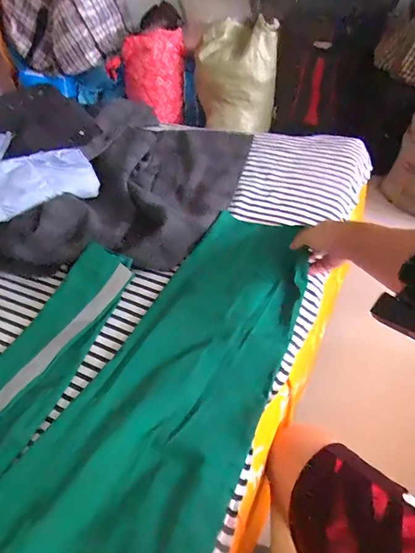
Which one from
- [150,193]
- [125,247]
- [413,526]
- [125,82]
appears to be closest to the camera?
[413,526]

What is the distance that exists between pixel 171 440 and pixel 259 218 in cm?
47.6

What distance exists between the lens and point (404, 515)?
42.5cm

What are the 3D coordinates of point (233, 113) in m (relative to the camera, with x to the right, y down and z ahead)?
(0.113, -0.722, 1.664)

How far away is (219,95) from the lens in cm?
161.5

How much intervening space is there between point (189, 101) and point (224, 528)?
1.658 meters

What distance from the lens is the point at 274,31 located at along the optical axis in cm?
137.3

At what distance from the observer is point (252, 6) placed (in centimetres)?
146.3

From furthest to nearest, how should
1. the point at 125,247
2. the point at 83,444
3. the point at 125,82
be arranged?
1. the point at 125,82
2. the point at 125,247
3. the point at 83,444

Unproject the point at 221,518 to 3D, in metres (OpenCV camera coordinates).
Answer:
(0.017, 0.301, 0.469)

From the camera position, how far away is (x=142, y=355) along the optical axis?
613 millimetres

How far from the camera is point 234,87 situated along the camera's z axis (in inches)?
61.01

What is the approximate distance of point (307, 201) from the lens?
0.838 meters

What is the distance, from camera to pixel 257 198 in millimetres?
841

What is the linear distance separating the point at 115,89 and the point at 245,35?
0.649m

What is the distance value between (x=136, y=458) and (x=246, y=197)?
0.574m

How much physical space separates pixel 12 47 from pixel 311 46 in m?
1.381

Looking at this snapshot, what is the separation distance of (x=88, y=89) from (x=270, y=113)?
2.816 ft

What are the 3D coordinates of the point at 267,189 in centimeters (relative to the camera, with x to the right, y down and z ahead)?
(13.6, -20.0, 86.1)

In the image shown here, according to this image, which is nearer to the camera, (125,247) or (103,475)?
(103,475)

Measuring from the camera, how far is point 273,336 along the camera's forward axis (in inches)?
24.37

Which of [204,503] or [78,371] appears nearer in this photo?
[204,503]
